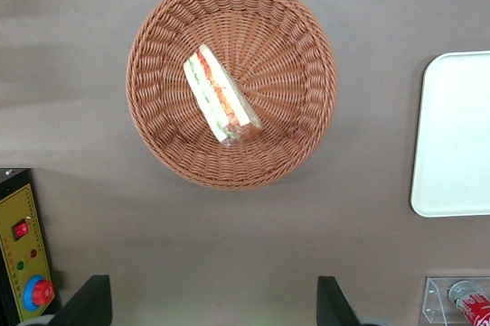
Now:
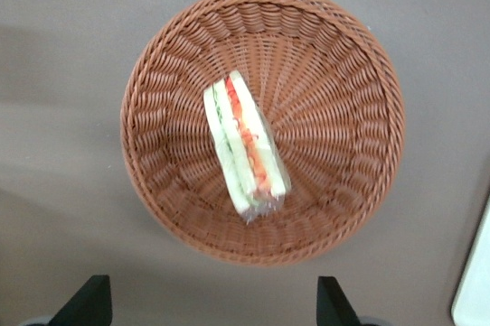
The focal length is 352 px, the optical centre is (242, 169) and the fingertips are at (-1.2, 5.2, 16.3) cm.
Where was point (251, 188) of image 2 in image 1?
[225, 123]
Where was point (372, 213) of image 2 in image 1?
[324, 131]
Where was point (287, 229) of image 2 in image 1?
[267, 157]
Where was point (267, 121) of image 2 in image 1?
[232, 76]
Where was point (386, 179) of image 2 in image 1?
[329, 103]
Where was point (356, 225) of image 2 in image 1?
[315, 143]
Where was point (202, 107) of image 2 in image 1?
[185, 76]
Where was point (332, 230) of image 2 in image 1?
[298, 150]
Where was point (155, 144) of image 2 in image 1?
[155, 111]
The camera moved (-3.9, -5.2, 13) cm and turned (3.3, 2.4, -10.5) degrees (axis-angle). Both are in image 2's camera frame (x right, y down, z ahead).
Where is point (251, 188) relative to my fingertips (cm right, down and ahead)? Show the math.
Same point in image 1: (225, 123)
Lens distortion: small
Without the rotation = (225, 123) rotated by (-3.3, -2.4, 10.5) degrees = (217, 140)
Disparity in y = 140 − 188 = -48 px
Pixels from centre = 140 − 169 = -29 px
Depth = (focal length × move down − pixels from centre × move ahead) / disparity = (352 × (-5.2) − (-29) × 13) / (-48) = (-1830.4 − (-377)) / (-48) = -1453.4 / (-48) = 30.3 cm
Right of the camera = (x − centre x) × depth / focal length = (251 − 242) × 30.3 / 352 = 0.8 cm
Down from the camera = (y − centre y) × depth / focal length = (188 − 169) × 30.3 / 352 = 1.6 cm
From the fingertips = (right, down, depth) − fingertips = (0.8, 1.6, 30.3) − (-1.2, 5.2, 16.3) = (2.0, -3.6, 14.0) cm
Between the fingers? no
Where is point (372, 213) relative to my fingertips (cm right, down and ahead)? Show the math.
Same point in image 1: (324, 131)
Lens distortion: small
Without the rotation = (324, 131) rotated by (-3.3, -2.4, 10.5) degrees = (312, 166)
Disparity in x = 312 − 372 = -60 px
Pixels from centre = 312 − 242 = 70 px
Depth = (focal length × move right − pixels from centre × move ahead) / disparity = (352 × (-3.9) − 70 × 13) / (-60) = (-1372.8 − 910) / (-60) = -2282.8 / (-60) = 38.0 cm
Right of the camera = (x − centre x) × depth / focal length = (372 − 242) × 38.0 / 352 = 14.0 cm
Down from the camera = (y − centre y) × depth / focal length = (213 − 169) × 38.0 / 352 = 4.8 cm
From the fingertips = (right, down, depth) − fingertips = (14.0, 4.8, 38.0) − (-1.2, 5.2, 16.3) = (15.2, -0.4, 21.7) cm
Between the fingers? no
